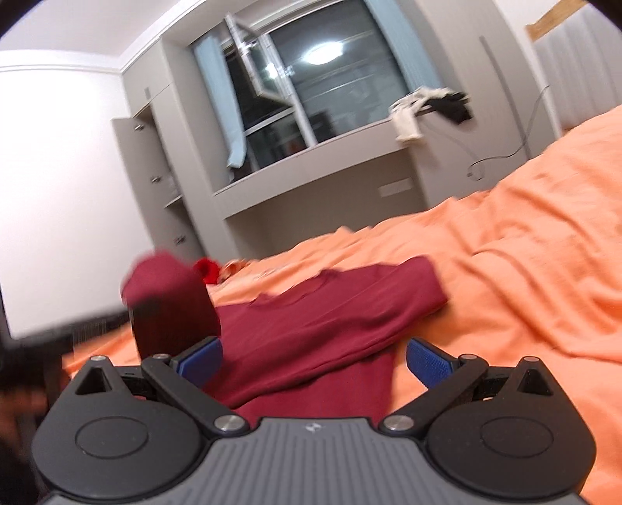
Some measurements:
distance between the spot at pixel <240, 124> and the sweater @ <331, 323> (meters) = 2.30
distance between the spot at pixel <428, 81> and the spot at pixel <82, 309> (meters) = 2.87
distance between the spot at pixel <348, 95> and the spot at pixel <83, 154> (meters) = 2.27
